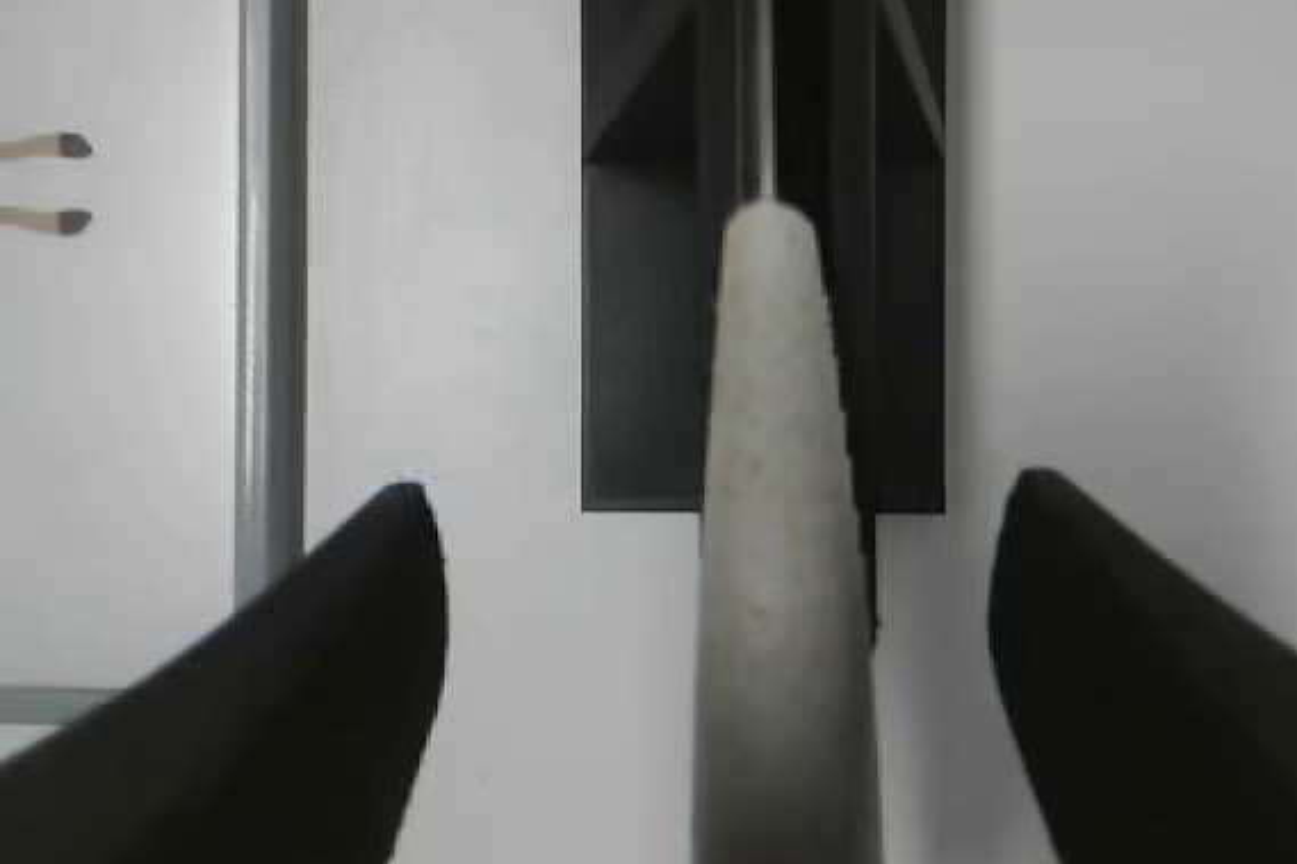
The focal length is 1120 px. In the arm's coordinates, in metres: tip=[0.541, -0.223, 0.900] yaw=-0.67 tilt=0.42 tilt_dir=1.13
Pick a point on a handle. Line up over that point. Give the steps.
Handle: pixel (787, 628)
Spot straight below the gripper: (723, 568)
Offset right in the picture ≈ 0.008 m
Offset up in the picture ≈ -0.002 m
Picture right, in the arm's axes = (cos(yaw), sin(yaw)) = (cos(-0.67), sin(-0.67)) = (0.784, -0.621)
Picture up, in the arm's axes = (-sin(yaw), cos(yaw)) = (0.621, 0.784)
Move = offset right * picture right + offset up * picture up = 0.008 * (0.784, -0.621) + (-0.002) * (0.621, 0.784) = (0.005, -0.007) m
Goal = tip + move = (0.541, -0.223) + (0.005, -0.007) = (0.546, -0.230) m
Distance to move = sqrt(0.005^2 + (-0.007)^2) = 0.009 m
Lined up before moving (within 0.02 m)? 0.009 < 0.02, so yes
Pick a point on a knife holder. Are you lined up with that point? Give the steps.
Knife holder: pixel (650, 333)
Spot straight below the gripper: (723, 568)
Offset right in the picture ≈ -0.024 m
Offset up in the picture ≈ 0.023 m
Picture right, in the arm's axes = (cos(yaw), sin(yaw)) = (cos(-0.67), sin(-0.67)) = (0.784, -0.621)
Picture up, in the arm's axes = (-sin(yaw), cos(yaw)) = (0.621, 0.784)
Move = offset right * picture right + offset up * picture up = -0.024 * (0.784, -0.621) + 0.023 * (0.621, 0.784) = (-0.005, 0.033) m
Goal = tip + move = (0.541, -0.223) + (-0.005, 0.033) = (0.536, -0.190) m
Distance to move = sqrt((-0.005)^2 + 0.033^2) = 0.033 m
Lined up (within 0.02 m)? 0.033 >= 0.02, so no
